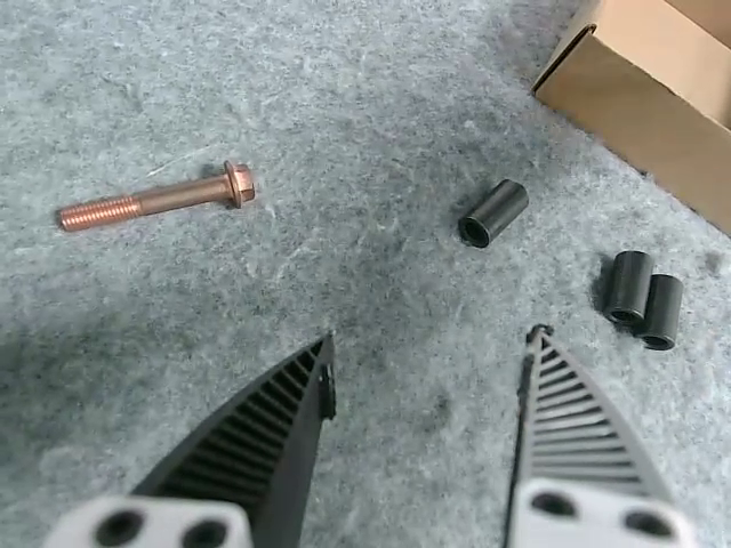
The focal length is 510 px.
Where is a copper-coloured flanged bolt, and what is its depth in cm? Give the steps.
Pixel: (234, 185)
Edge pixels: (64, 208), (251, 181)
Apparent size = sqrt((251 - 64)^2 + (208 - 181)^2) = 189 px
True size: about 7.3 cm
Depth = focal length * true size / apparent size = 510 * 7.3 / 189 = 19.7 cm
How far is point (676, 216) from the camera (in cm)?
28.6
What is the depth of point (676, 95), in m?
0.25
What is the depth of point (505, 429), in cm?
22.1
